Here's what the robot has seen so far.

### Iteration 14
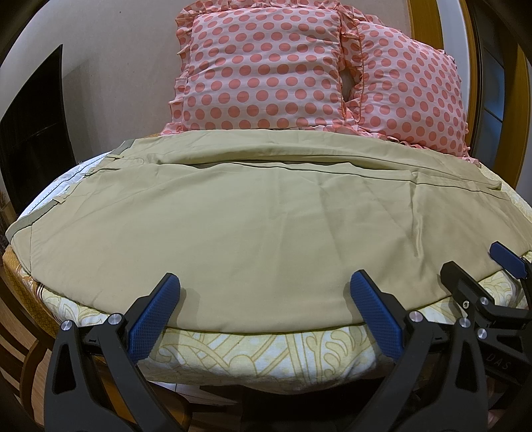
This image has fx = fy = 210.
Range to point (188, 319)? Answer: About 96 millimetres.
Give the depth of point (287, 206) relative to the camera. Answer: About 174 millimetres.
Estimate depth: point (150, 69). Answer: About 468 millimetres.
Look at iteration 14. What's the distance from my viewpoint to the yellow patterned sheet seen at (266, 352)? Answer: About 85 millimetres.

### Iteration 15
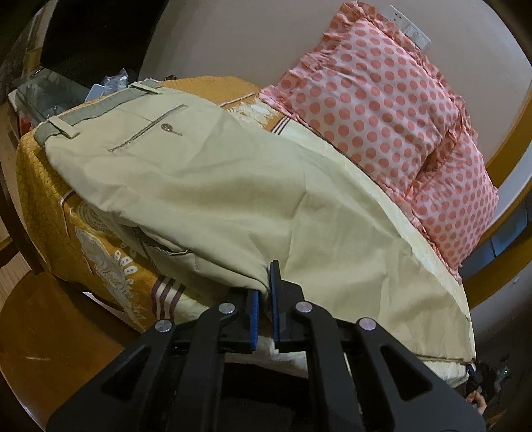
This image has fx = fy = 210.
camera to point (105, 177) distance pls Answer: About 98 millimetres.
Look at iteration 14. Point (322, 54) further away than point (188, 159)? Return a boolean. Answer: True
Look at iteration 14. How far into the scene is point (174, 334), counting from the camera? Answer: About 89 millimetres.

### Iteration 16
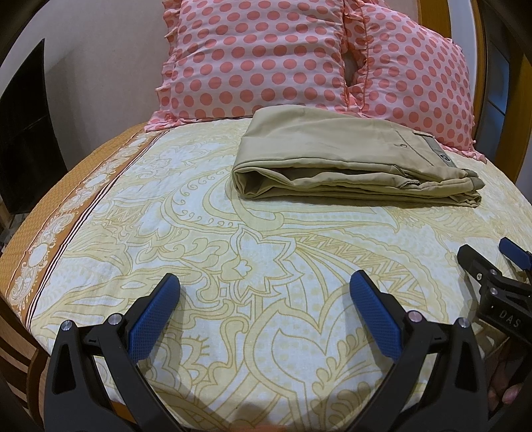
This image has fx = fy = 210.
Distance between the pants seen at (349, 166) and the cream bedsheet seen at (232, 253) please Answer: About 118 millimetres.
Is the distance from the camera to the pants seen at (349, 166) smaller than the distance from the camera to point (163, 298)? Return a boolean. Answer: False
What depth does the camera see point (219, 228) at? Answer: About 152 millimetres.
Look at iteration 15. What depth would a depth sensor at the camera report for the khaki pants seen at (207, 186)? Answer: About 138 millimetres.
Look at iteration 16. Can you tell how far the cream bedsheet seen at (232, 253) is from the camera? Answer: About 133 millimetres.
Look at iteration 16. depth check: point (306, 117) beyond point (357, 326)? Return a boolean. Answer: True
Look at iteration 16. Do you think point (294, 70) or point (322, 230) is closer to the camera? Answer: Point (322, 230).
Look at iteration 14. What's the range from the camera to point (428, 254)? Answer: About 121 millimetres.
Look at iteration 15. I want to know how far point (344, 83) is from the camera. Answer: About 392 millimetres.
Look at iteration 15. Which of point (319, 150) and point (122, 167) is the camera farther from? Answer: Point (319, 150).
